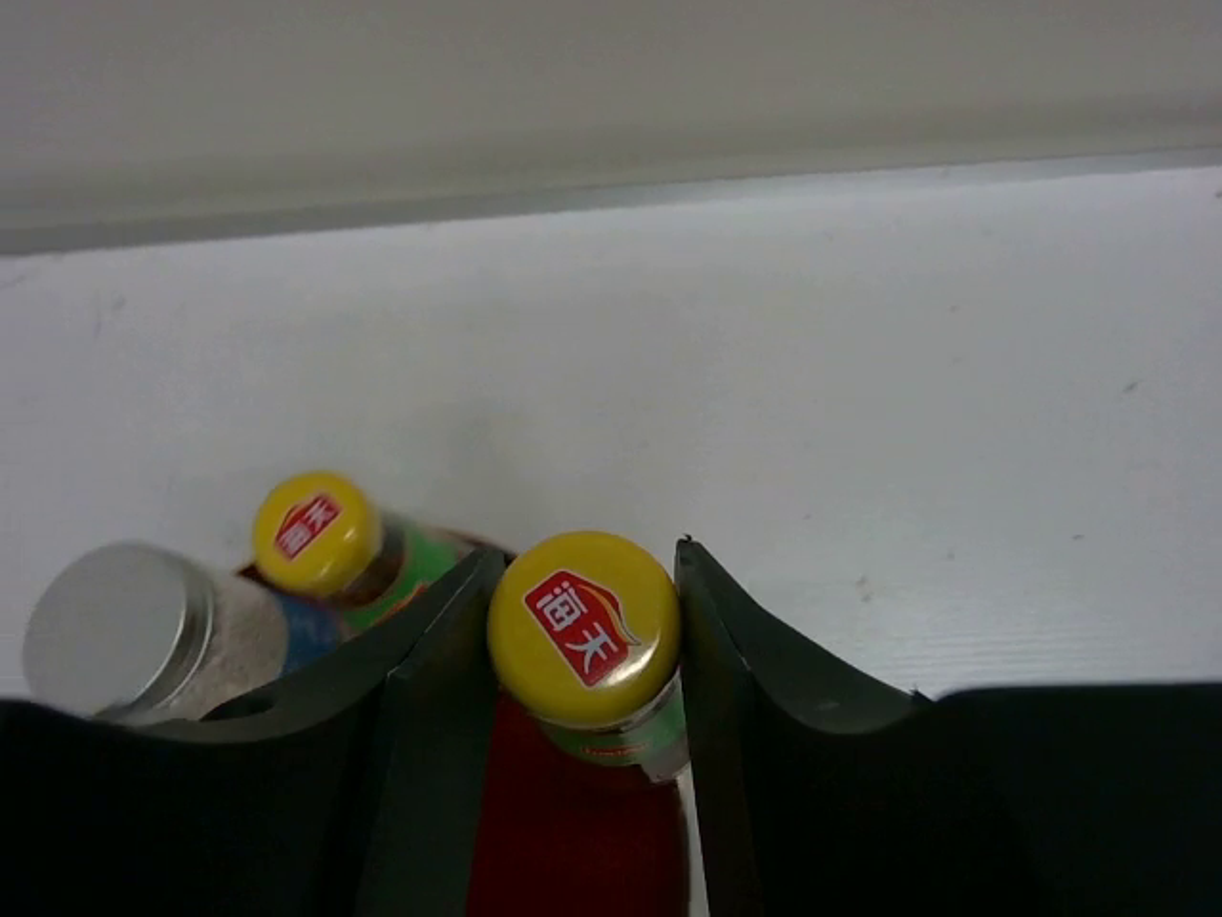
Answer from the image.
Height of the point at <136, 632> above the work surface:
15.3cm
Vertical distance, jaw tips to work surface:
22.9cm
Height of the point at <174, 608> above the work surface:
15.3cm
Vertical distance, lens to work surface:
37.2cm
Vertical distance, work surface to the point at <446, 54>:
9.5cm
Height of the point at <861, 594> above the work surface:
0.0cm
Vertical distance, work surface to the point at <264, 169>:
2.1cm
